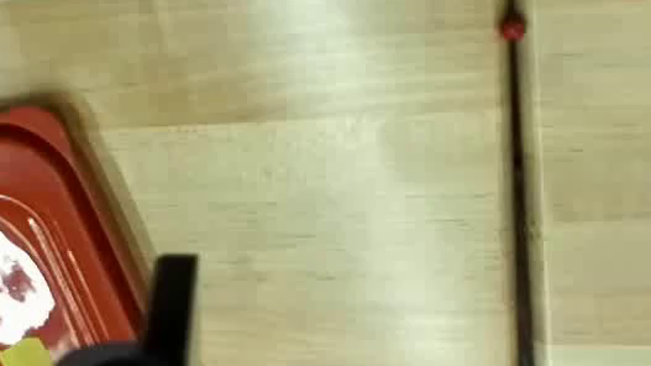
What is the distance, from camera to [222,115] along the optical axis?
1.075 ft

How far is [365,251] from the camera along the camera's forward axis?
1.117 ft

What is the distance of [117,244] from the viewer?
0.36m

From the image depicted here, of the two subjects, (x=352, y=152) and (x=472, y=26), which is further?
(x=352, y=152)

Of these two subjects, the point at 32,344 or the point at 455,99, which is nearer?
the point at 455,99

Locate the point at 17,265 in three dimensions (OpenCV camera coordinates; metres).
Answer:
(-0.127, 0.034, 0.368)

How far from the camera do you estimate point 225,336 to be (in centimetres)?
36.9

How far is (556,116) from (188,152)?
132 mm

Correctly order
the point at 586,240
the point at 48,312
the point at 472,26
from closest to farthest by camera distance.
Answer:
1. the point at 472,26
2. the point at 586,240
3. the point at 48,312

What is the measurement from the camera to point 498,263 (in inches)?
13.11

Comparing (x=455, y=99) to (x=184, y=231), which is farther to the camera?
(x=184, y=231)

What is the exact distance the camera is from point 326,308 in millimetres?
354

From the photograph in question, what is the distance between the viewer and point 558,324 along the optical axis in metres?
0.34

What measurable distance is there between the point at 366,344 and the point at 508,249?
0.228 ft

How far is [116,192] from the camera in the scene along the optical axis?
350mm

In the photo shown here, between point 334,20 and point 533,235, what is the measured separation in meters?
0.10

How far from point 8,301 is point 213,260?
9.4 centimetres

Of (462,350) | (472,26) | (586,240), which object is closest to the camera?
(472,26)

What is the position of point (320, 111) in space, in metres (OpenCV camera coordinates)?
(-0.002, -0.025, 0.321)

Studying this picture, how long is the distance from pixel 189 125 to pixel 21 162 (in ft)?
0.22

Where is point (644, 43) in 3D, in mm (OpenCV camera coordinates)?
(101, -44, 293)

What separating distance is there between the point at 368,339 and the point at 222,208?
7.7 cm

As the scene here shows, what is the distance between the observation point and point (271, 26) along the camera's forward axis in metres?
0.31
